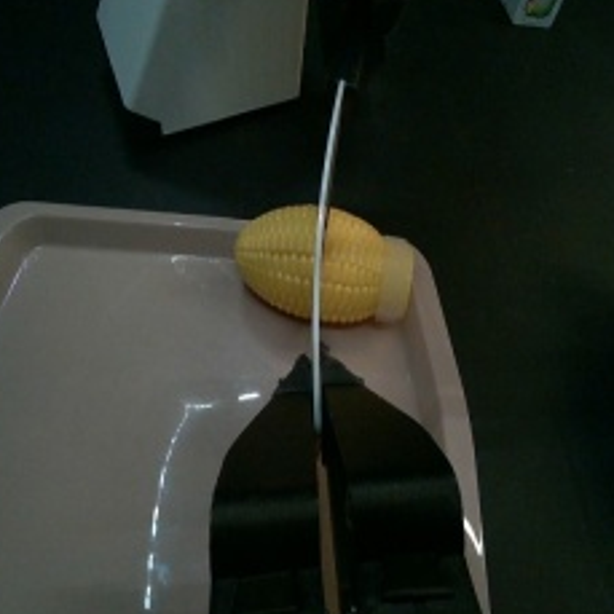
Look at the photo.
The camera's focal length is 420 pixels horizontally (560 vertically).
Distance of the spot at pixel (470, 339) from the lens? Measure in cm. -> It's 18.1 centimetres away.
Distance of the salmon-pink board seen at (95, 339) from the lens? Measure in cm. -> Looks like 16.1 centimetres.
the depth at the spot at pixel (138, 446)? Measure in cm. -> Its depth is about 14.5 centimetres.
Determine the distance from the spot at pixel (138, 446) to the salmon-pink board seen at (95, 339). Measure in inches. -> Roughly 1.5 inches in a straight line.
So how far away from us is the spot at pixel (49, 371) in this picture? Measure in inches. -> 6.0 inches, roughly.
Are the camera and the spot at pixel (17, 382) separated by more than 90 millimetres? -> Yep
